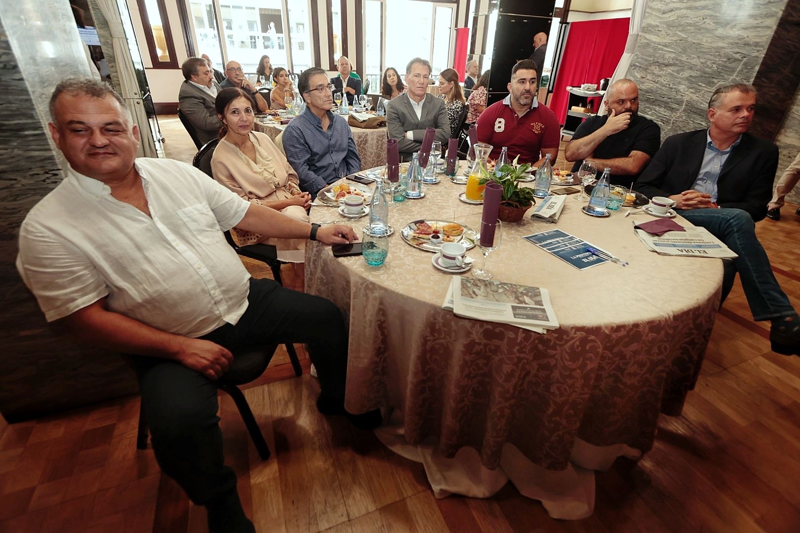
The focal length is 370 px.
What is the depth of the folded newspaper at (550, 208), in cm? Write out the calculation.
Edges: (531, 216), (566, 195)
True size ≈ 19.4 cm
Size in pixels = √((566 - 531)² + (216 - 195)²) = 41 px
Depth = focal length × true size / size in pixels = 370 × 19.4 / 41 = 175.1 cm
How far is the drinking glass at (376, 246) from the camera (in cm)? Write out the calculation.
Edges: (376, 227), (376, 267)
True size ≈ 13.6 cm
Size in pixels = 267 - 227 = 40 px
Depth = focal length × true size / size in pixels = 370 × 13.6 / 40 = 125.8 cm
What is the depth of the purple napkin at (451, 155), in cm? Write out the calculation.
Edges: (454, 138), (449, 176)
True size ≈ 23.8 cm
Size in pixels = √((454 - 449)² + (176 - 138)²) = 38 px
Depth = focal length × true size / size in pixels = 370 × 23.8 / 38 = 231.7 cm
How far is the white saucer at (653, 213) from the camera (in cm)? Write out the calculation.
Edges: (641, 208), (676, 215)
True size ≈ 17.3 cm
Size in pixels = √((676 - 641)² + (215 - 208)²) = 36 px
Depth = focal length × true size / size in pixels = 370 × 17.3 / 36 = 177.8 cm
